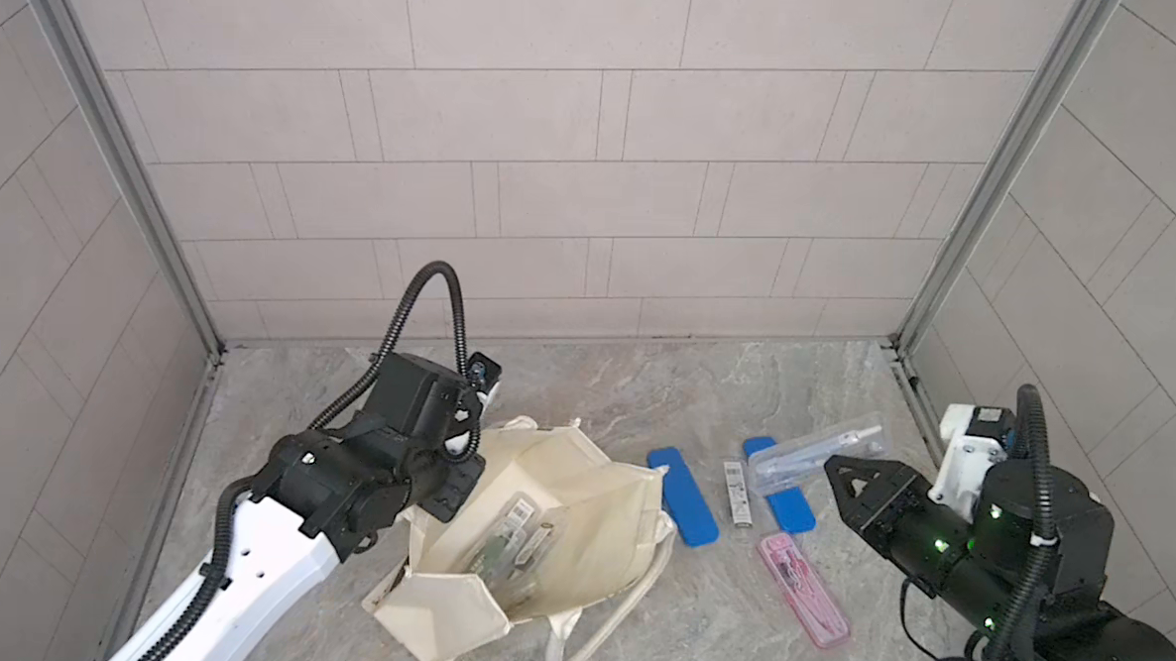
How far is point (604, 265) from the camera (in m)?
1.144
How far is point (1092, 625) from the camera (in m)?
0.449
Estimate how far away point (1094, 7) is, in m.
0.822
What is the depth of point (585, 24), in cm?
86.8
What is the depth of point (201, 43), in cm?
87.6
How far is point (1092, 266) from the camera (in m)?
0.863
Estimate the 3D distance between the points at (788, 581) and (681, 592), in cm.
13.6
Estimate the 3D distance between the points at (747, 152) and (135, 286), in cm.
87.6
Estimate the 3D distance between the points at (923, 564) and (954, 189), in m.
0.720
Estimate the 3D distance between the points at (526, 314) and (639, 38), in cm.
46.7
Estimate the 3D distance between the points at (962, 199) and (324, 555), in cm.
101.9
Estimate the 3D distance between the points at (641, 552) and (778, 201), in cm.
58.2
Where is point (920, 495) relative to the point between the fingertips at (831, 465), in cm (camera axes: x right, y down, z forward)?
2.1, 1.2, -10.6
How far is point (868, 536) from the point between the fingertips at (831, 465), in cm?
11.3
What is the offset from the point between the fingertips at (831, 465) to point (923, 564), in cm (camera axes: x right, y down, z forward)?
2.3, 6.3, -10.9
